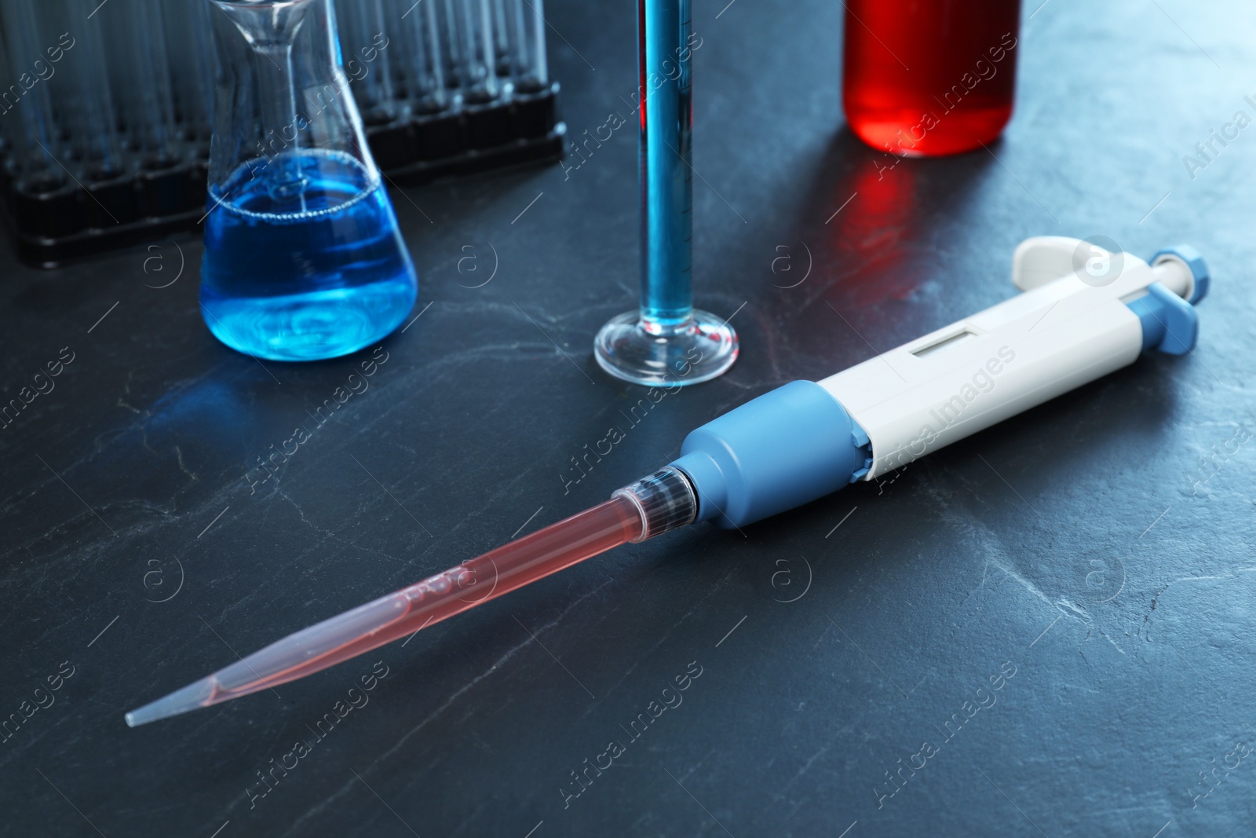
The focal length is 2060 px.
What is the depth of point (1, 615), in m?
0.496
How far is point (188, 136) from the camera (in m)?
0.634
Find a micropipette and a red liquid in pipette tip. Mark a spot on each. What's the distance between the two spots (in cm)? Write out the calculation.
Micropipette: pixel (805, 440), depth ≈ 50.8 cm
Red liquid in pipette tip: pixel (410, 609), depth ≈ 47.3 cm
Gap in the image plane ≈ 10.1 cm
Depth gap = 50.8 - 47.3 = 3.5 cm
Distance = √(gap in the image plane² + depth gap²) = √(10.1² + 3.5²) = 10.7 cm
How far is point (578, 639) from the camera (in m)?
0.488
